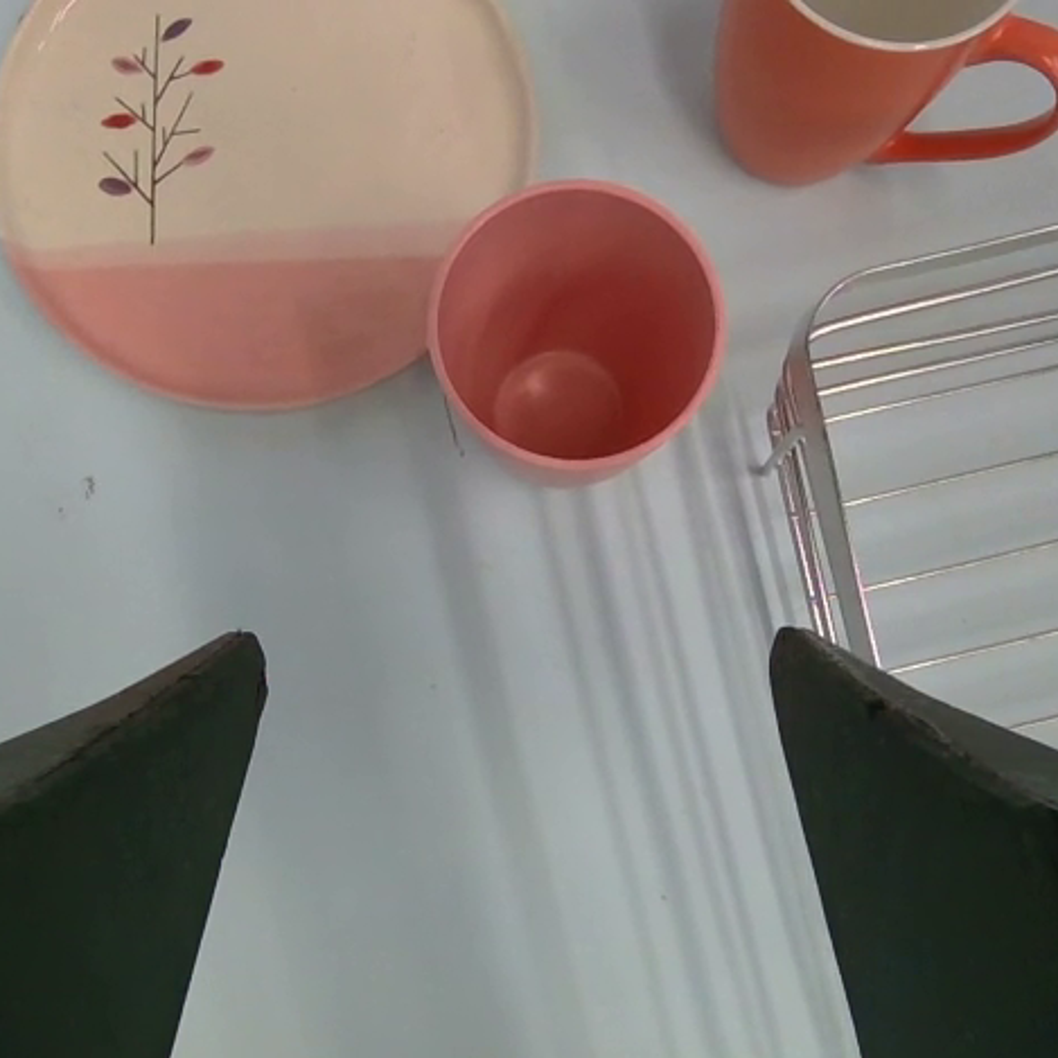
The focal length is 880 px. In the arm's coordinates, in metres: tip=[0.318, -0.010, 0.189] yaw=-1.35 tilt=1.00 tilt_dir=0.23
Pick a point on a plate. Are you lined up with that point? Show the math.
Plate: pixel (237, 181)
Spot straight below the gripper: (527, 654)
Gap right in the picture ≈ -0.110 m
Gap up in the picture ≈ 0.181 m
Picture right, in the arm's axes = (cos(yaw), sin(yaw)) = (cos(-1.35), sin(-1.35)) = (0.219, -0.976)
Picture up, in the arm's axes = (-sin(yaw), cos(yaw)) = (0.976, 0.219)
Move = gap right × picture right + gap up × picture up = -0.110 × (0.219, -0.976) + 0.181 × (0.976, 0.219) = (0.153, 0.147) m
Goal = tip + move = (0.318, -0.010) + (0.153, 0.147) = (0.471, 0.137) m
Length of the move = √(0.153² + 0.147²) = 0.212 m
Lined up (within 0.02 m)? 0.212 ≥ 0.02, so no
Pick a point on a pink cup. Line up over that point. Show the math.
Pink cup: pixel (574, 328)
Spot straight below the gripper: (527, 654)
Gap right in the picture ≈ 0.018 m
Gap up in the picture ≈ 0.116 m
Picture right, in the arm's axes = (cos(yaw), sin(yaw)) = (cos(-1.35), sin(-1.35)) = (0.219, -0.976)
Picture up, in the arm's axes = (-sin(yaw), cos(yaw)) = (0.976, 0.219)
Move = gap right × picture right + gap up × picture up = 0.018 × (0.219, -0.976) + 0.116 × (0.976, 0.219) = (0.117, 0.008) m
Goal = tip + move = (0.318, -0.010) + (0.117, 0.008) = (0.435, -0.002) m
Length of the move = √(0.117² + 0.008²) = 0.117 m
Lined up before moving (within 0.02 m)? 0.117 ≥ 0.02, so no
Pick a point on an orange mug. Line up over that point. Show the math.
Orange mug: pixel (824, 80)
Spot straight below the gripper: (527, 654)
Gap right in the picture ≈ 0.091 m
Gap up in the picture ≈ 0.170 m
Picture right, in the arm's axes = (cos(yaw), sin(yaw)) = (cos(-1.35), sin(-1.35)) = (0.219, -0.976)
Picture up, in the arm's axes = (-sin(yaw), cos(yaw)) = (0.976, 0.219)
Move = gap right × picture right + gap up × picture up = 0.091 × (0.219, -0.976) + 0.170 × (0.976, 0.219) = (0.186, -0.052) m
Goal = tip + move = (0.318, -0.010) + (0.186, -0.052) = (0.504, -0.062) m
Length of the move = √(0.186² + (-0.052)²) = 0.193 m
Lined up before moving (within 0.02 m)? 0.193 ≥ 0.02, so no
